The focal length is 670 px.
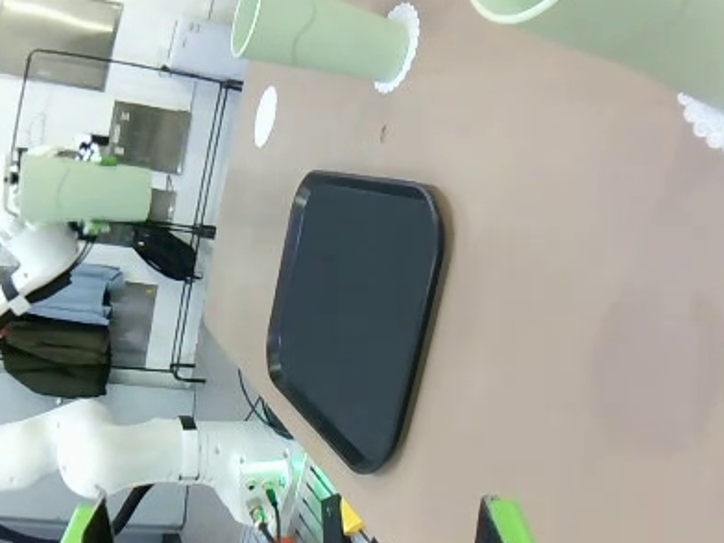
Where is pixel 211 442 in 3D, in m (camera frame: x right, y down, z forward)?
(-0.243, 0.278, 1.048)

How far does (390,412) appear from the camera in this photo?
1.883ft

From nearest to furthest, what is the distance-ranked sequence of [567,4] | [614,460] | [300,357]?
[567,4], [614,460], [300,357]

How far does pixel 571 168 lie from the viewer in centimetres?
42.2

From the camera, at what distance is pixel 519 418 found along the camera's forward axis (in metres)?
0.431

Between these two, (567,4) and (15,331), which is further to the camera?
(15,331)

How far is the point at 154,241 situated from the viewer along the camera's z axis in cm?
405.0

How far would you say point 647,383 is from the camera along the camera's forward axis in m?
0.343

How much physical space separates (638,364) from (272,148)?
72.1cm

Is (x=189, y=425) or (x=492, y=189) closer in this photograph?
(x=492, y=189)

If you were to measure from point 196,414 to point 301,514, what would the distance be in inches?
139.04

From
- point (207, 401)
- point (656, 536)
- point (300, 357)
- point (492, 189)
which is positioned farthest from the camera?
point (207, 401)

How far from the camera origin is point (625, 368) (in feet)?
1.182

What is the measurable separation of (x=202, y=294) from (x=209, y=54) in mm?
1608

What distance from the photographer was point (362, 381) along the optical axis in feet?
2.060

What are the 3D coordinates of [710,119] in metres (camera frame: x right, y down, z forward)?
(0.189, -0.085, 0.325)

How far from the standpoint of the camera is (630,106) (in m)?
0.381

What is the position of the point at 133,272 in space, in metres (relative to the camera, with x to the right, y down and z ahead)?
(-1.486, -0.009, 4.218)

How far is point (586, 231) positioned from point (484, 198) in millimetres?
113

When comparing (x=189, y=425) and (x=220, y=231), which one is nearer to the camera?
(x=189, y=425)

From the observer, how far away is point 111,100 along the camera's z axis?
398.3cm

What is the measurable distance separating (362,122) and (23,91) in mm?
3795

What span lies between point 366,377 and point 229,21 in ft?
13.490
